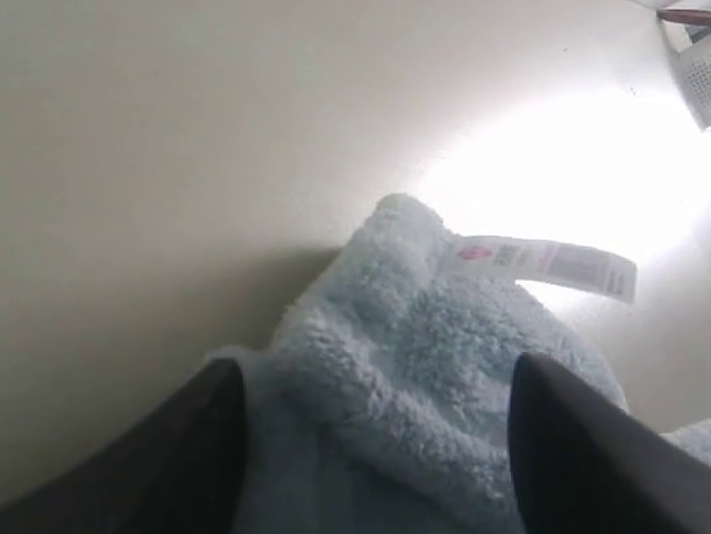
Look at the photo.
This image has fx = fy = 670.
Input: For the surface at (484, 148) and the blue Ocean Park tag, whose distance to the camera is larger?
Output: I don't see a blue Ocean Park tag.
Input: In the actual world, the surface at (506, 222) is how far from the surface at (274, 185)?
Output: Roughly 145 millimeters.
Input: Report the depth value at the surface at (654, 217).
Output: Estimated at 536 millimeters.
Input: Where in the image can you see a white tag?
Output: (545, 262)
